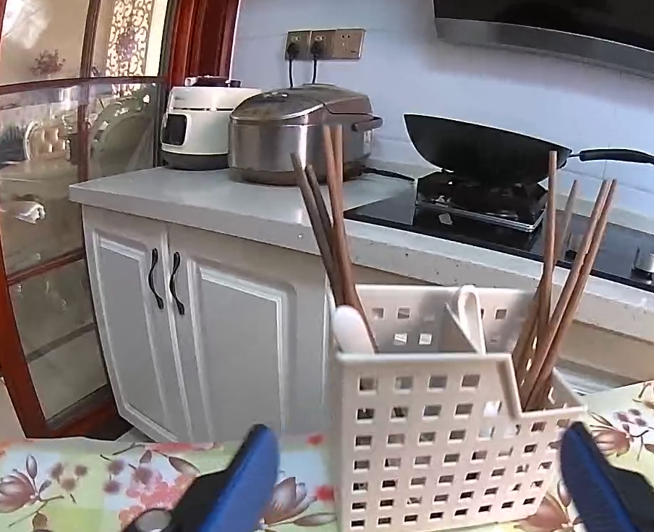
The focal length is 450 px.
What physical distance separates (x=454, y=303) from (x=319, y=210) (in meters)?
0.101

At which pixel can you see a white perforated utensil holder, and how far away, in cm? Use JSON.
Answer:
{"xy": [443, 441], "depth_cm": 21.5}

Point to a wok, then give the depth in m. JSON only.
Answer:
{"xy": [479, 148], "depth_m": 0.653}

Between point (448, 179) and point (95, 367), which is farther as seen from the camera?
point (95, 367)

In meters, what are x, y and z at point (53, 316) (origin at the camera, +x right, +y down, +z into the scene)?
(-0.840, 0.121, 1.162)

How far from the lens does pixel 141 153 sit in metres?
1.354

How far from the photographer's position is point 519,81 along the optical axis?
929 mm

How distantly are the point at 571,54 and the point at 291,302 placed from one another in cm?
77.3

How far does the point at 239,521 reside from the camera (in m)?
0.088

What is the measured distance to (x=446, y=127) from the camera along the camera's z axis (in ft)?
2.186

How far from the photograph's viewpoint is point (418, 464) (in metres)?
0.223

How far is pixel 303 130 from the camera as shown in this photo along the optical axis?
0.860 m

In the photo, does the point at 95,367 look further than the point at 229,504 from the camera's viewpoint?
Yes

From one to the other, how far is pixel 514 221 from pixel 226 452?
22.12 inches

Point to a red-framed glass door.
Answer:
[23, 166]

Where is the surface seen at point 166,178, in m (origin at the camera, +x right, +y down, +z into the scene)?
(-0.392, -0.214, 1.021)

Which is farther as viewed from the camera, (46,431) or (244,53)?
(244,53)

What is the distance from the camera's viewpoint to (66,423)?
3.910 ft

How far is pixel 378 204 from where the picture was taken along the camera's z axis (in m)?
0.738

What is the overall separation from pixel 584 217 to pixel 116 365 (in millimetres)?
1229
